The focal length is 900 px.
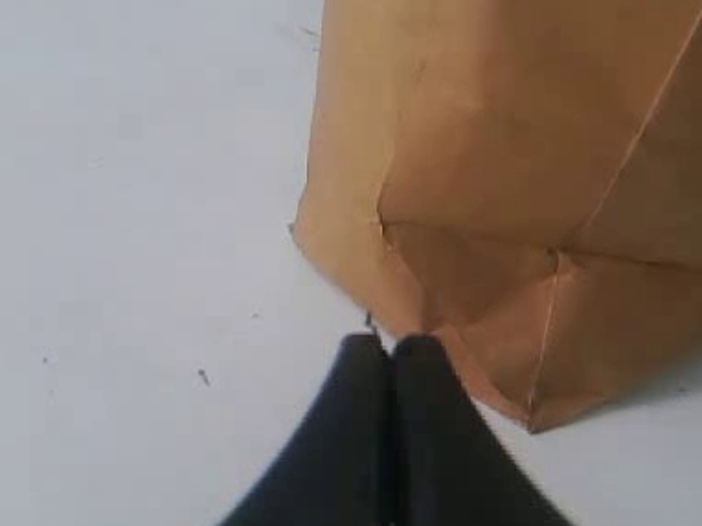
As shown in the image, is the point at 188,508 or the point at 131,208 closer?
the point at 188,508

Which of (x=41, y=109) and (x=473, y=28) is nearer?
(x=473, y=28)

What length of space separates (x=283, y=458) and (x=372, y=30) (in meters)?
0.226

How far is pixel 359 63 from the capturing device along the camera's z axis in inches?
12.00

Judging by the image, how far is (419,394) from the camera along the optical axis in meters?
0.099

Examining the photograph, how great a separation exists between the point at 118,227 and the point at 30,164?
2.44 inches

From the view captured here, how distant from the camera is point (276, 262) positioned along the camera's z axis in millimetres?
381

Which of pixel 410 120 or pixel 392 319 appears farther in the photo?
pixel 392 319

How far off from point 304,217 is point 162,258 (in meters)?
0.060

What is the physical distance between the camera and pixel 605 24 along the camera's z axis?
0.231m

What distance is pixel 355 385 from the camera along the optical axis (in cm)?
10.2

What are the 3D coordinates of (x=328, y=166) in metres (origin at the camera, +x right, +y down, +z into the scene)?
(-0.009, -0.037, 0.344)

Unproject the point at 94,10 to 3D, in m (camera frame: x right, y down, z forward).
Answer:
(-0.156, -0.154, 0.543)

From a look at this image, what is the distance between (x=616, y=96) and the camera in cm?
23.9

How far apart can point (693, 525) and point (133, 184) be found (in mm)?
264

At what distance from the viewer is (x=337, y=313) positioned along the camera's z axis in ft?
1.181

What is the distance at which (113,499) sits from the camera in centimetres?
28.5

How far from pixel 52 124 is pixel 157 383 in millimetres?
180

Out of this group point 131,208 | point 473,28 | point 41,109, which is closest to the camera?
point 473,28

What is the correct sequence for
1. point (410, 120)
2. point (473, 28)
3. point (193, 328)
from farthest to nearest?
point (193, 328) → point (410, 120) → point (473, 28)

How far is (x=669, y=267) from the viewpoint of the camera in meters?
0.304

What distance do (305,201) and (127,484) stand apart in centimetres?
13.1

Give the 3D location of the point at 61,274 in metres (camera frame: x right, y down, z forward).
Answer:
(-0.112, 0.004, 0.360)
